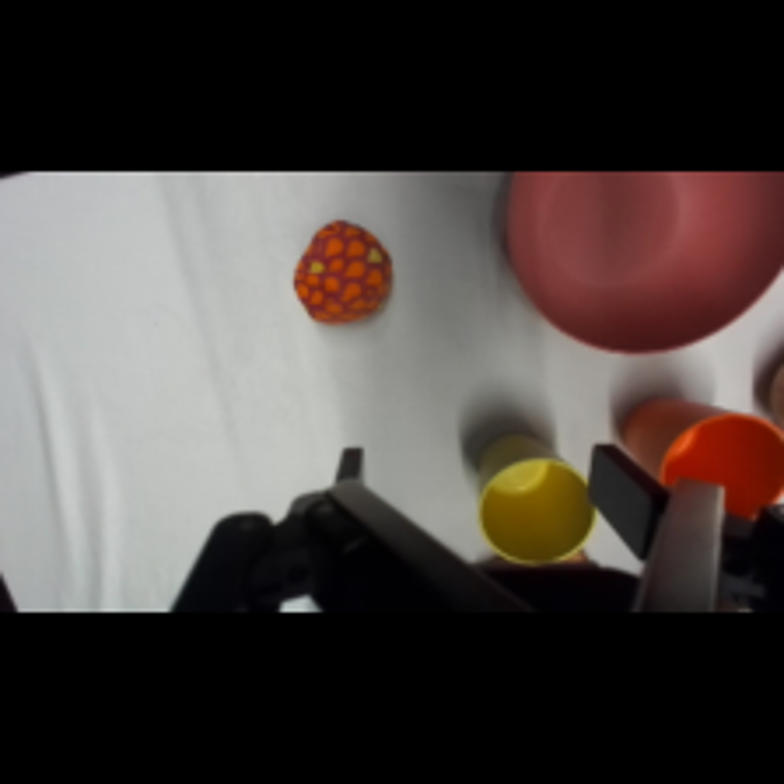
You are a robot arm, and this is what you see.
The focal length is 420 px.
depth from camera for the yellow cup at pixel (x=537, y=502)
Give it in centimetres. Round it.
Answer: Approx. 34 centimetres.
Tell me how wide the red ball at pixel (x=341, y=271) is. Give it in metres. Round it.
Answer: Approx. 0.06 metres.
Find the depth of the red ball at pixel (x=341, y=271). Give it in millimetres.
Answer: Approx. 286 millimetres.
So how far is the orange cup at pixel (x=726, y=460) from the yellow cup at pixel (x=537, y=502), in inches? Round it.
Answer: Approx. 5 inches.
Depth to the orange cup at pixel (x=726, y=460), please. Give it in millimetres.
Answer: Approx. 313 millimetres.
